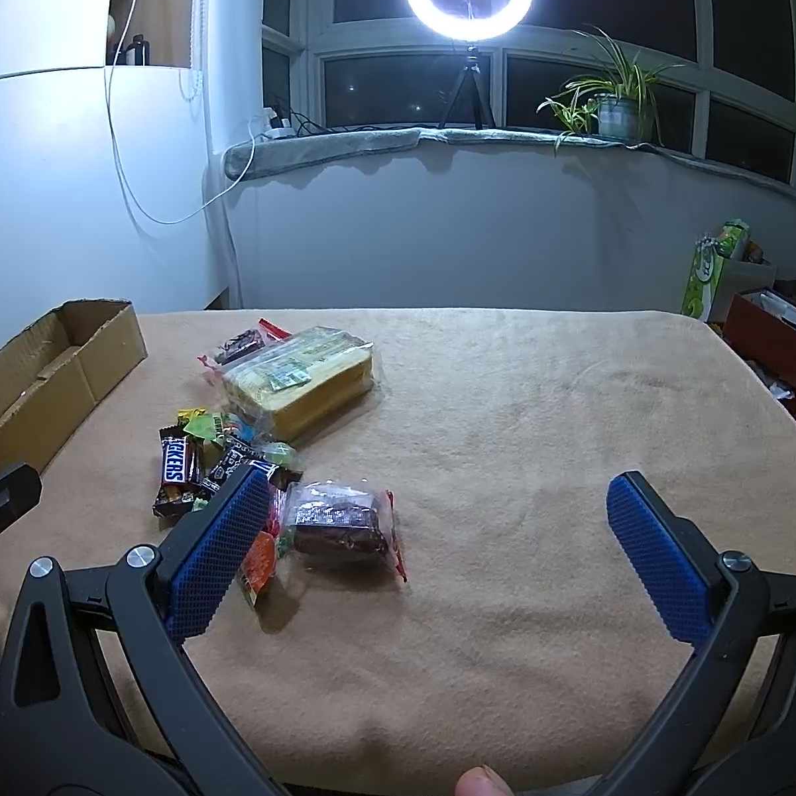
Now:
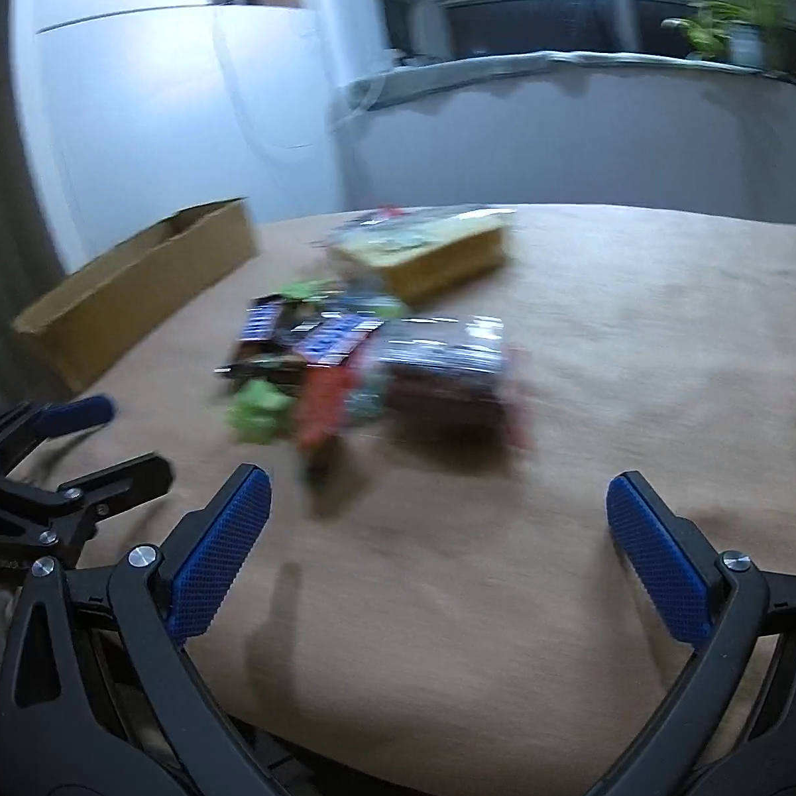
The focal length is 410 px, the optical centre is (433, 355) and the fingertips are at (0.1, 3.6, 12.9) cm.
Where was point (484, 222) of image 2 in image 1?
[354, 355]
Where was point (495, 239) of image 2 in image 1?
[364, 369]
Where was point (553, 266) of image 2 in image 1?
[413, 390]
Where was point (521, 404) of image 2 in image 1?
[395, 533]
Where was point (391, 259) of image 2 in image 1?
[275, 401]
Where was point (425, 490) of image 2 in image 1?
[336, 604]
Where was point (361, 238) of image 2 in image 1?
[247, 375]
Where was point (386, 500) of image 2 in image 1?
[310, 614]
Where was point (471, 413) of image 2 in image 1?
[357, 554]
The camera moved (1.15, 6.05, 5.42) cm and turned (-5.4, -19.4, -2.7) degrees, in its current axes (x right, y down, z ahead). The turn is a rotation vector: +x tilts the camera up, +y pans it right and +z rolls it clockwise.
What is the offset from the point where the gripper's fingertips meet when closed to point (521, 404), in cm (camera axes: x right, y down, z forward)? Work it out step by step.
In image 1: (395, 533)
Lens distortion: too large to triangulate
Depth by eye ≈ 16.6 cm
Right of the camera = (x - centre x) · depth / focal length = (521 - 433) · 16.6 / 410 = 3.6 cm
Down from the camera = (y - centre y) · depth / focal length = (404 - 355) · 16.6 / 410 = 2.0 cm
Offset = (right, down, depth) - fingertips = (3.6, 2.0, 16.6) - (0.1, 3.6, 12.9) = (3.5, -1.6, 3.7) cm
If I closed now, would that point be between the fingertips? no
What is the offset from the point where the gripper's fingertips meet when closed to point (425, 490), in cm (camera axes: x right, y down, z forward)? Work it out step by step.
In image 1: (336, 604)
Lens distortion: too large to triangulate
Depth by eye ≈ 13.8 cm
Right of the camera ≈ -0.3 cm
Down from the camera ≈ 4.7 cm
Offset = (right, down, depth) - fingertips = (-0.3, 4.7, 13.8) - (0.1, 3.6, 12.9) = (-0.4, 1.1, 0.9) cm
If I closed now, would that point be between the fingertips? maybe
